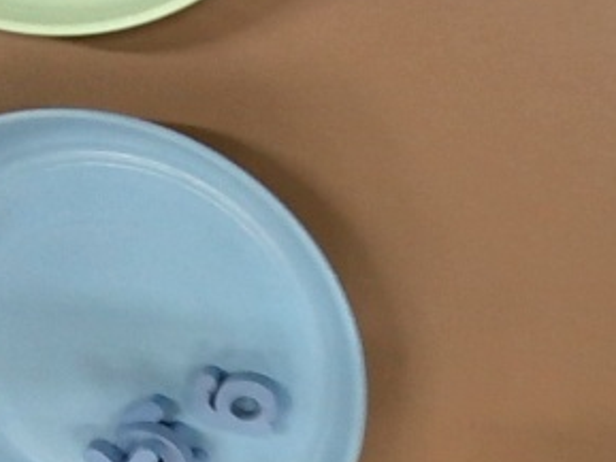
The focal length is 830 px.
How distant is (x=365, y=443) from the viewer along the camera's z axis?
31.6 centimetres

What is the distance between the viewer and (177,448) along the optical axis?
0.990 ft

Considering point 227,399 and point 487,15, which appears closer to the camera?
point 487,15

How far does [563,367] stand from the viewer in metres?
0.298

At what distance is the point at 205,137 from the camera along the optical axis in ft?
0.976

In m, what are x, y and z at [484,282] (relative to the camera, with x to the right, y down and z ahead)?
(0.064, 0.019, 0.295)

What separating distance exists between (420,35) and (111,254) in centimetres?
13.4

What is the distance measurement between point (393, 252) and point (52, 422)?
0.151 meters

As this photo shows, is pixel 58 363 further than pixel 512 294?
Yes

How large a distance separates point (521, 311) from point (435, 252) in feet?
0.126

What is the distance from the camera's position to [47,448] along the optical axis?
32.8 centimetres

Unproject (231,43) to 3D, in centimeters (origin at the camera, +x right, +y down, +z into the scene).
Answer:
(-2.6, -6.3, 28.9)

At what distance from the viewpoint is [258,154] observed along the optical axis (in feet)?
0.972

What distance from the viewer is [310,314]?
0.298 meters

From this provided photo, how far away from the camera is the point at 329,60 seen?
286 mm

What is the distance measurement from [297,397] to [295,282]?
0.148ft

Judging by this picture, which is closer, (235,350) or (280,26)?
(280,26)

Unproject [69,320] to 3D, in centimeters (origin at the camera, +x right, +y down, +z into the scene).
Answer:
(-9.0, 3.4, 31.4)

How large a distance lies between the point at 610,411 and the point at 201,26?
0.203m

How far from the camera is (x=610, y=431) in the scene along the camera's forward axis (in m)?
0.301

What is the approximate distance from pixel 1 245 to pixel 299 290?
0.111m
